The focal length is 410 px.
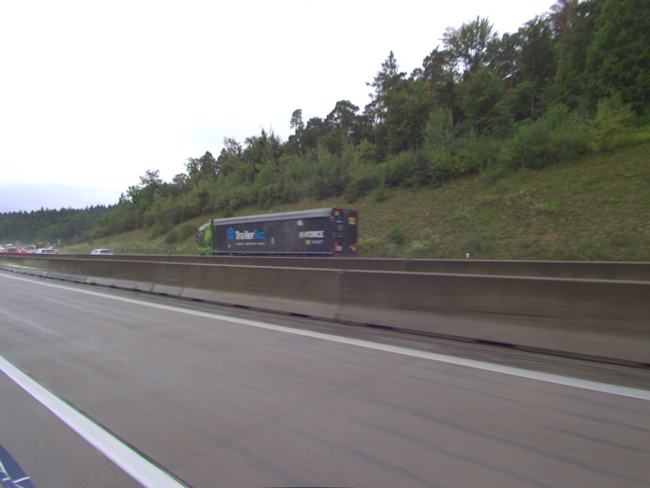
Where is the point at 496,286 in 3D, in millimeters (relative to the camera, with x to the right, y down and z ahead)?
(2597, 634, 6260)

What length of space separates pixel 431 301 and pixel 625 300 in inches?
102

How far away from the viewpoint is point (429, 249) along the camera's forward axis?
3184cm

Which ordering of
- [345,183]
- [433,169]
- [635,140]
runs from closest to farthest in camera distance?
[635,140], [433,169], [345,183]

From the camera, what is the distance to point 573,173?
32256 millimetres

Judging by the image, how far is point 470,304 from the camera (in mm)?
6503

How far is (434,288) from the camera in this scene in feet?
22.7

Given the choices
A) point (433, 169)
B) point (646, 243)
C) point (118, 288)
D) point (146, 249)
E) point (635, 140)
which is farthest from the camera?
point (146, 249)

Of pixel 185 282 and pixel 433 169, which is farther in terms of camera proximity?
pixel 433 169

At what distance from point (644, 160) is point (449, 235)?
14413 millimetres

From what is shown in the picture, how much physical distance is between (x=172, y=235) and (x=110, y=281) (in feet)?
162

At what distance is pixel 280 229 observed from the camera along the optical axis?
29224mm

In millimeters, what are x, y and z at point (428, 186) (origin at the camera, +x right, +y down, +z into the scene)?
(10297, -5541, 40757)

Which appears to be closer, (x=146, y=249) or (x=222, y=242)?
(x=222, y=242)

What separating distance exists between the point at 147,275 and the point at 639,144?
36.9 metres

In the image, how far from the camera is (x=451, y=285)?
6706 mm

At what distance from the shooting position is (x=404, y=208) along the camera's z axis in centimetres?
3924

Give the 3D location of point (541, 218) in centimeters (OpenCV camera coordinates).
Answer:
(1515, -169, 2903)

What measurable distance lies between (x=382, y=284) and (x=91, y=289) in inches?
494

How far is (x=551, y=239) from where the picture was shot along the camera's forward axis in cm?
2715

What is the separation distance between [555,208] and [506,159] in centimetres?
872

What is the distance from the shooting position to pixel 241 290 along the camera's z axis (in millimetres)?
10097
